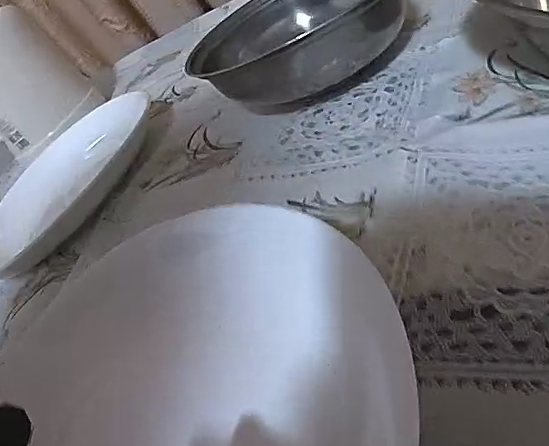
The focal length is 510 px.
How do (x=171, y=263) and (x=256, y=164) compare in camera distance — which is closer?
(x=171, y=263)

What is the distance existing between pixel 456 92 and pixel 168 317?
0.168m

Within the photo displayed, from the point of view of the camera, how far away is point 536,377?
11.8 centimetres

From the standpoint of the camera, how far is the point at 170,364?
0.189m

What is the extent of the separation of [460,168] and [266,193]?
96 mm

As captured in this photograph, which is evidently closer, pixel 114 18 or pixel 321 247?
pixel 321 247

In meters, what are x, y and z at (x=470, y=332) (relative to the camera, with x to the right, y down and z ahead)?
(0.058, 0.030, 0.139)

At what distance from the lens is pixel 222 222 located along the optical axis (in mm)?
190

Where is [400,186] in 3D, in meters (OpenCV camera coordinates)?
(0.050, -0.016, 0.201)

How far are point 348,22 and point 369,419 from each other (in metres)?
0.198

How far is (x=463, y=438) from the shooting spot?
11.7cm

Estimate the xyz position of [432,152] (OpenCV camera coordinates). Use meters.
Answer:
(0.065, -0.031, 0.207)

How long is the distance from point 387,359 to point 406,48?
0.227 m

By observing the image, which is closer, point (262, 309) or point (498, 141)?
point (262, 309)

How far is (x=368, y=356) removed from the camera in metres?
0.126

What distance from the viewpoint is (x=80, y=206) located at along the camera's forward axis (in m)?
0.324

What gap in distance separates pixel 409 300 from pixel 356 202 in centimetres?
6.1

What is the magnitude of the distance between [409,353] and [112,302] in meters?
0.140

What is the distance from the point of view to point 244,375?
16.6 cm

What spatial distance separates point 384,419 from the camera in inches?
4.22

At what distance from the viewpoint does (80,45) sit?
1.044 metres

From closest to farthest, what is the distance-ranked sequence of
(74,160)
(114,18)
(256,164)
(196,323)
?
(196,323), (256,164), (74,160), (114,18)

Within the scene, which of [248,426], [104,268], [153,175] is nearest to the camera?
[248,426]
